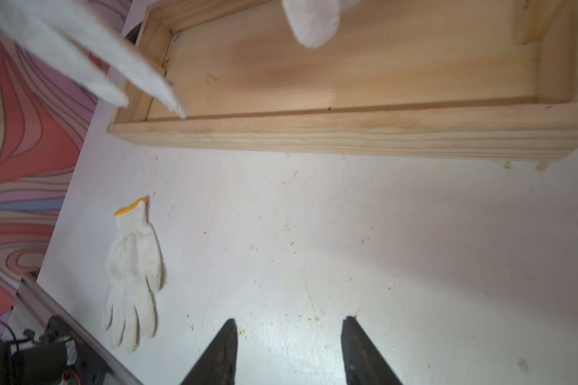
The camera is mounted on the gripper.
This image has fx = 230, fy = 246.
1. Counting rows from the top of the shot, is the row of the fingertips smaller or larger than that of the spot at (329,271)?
Larger
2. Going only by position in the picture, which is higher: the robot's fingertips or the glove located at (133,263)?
The glove located at (133,263)
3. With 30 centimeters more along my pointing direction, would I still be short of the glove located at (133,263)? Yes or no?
No
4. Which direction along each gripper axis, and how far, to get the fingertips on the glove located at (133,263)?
Left 25.0 centimeters, down 15.0 centimeters, forward 21.2 centimeters
